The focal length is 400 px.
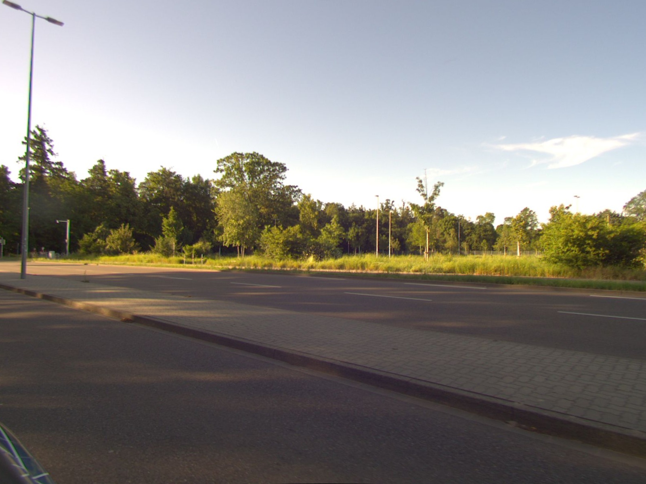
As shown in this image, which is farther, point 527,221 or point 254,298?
point 527,221

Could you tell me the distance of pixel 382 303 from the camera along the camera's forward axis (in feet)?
32.7

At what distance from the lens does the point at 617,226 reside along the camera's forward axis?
20567mm

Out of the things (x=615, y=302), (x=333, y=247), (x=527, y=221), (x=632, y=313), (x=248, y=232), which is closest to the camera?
(x=632, y=313)

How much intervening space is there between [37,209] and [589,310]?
93047 millimetres

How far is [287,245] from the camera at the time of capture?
31246 mm

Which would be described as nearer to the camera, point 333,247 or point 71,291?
point 71,291

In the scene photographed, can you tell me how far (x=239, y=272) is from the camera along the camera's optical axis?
22.3 m

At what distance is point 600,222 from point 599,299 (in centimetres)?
1087

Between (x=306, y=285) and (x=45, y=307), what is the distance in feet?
25.2

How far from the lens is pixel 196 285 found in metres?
15.3

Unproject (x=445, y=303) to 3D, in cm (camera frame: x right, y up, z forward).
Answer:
(293, -142, 961)

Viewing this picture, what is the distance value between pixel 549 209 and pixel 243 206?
2860cm

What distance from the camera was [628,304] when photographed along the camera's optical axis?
882cm

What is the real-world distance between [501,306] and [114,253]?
2326 inches

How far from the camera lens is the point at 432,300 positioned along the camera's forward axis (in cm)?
1004

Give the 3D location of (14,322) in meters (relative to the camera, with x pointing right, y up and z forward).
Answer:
(-6.06, -1.55, 7.99)

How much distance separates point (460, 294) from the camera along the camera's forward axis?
11.3 metres

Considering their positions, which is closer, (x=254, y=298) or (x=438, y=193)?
(x=254, y=298)

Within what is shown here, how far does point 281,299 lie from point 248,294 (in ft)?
5.21

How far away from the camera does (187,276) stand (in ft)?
67.9

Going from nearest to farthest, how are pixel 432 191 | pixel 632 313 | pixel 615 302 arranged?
1. pixel 632 313
2. pixel 615 302
3. pixel 432 191

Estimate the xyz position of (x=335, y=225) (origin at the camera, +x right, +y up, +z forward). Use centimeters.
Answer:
(169, 220, 5577)
